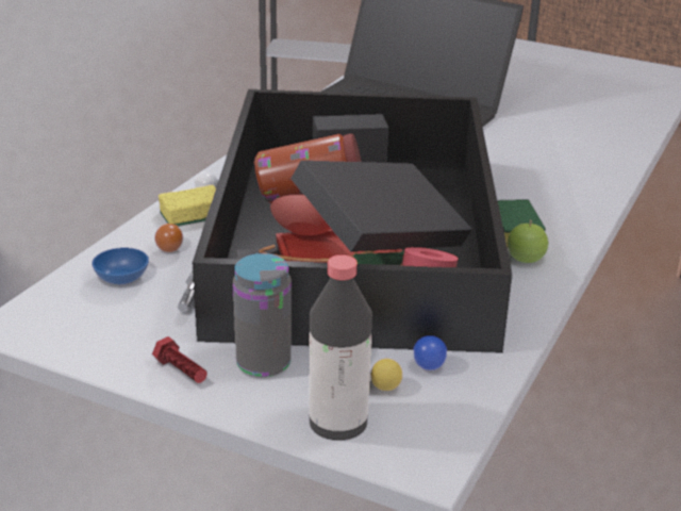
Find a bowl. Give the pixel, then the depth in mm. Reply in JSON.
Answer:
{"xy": [120, 264], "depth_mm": 1515}

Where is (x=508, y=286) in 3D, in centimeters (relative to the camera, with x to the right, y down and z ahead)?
(21.0, 3.9, 130.1)

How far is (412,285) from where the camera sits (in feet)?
4.286

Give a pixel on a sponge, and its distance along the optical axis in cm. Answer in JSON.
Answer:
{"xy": [186, 205], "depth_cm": 162.3}

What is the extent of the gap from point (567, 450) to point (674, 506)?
277 millimetres

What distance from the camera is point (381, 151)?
1.766 m

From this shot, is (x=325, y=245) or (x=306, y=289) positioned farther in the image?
(x=325, y=245)

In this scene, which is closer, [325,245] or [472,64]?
[325,245]

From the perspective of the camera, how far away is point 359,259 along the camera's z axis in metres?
1.461

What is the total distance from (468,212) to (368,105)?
0.278 m

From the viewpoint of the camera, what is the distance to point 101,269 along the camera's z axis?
1.495 metres

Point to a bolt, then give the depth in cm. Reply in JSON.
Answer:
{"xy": [178, 359], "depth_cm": 129.0}

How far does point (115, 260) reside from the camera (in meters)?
1.515

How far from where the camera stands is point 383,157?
177.2 centimetres

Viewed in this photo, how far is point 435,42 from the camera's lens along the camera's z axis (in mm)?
2093

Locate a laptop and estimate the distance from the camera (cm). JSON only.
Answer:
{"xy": [433, 49], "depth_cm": 209.5}

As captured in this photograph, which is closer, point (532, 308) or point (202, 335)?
point (202, 335)

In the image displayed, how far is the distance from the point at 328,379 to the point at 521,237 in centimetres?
49.2

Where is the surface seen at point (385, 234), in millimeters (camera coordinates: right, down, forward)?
(59, -27, 1350)

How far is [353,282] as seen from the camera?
112.6 centimetres

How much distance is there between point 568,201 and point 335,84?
2.062 feet
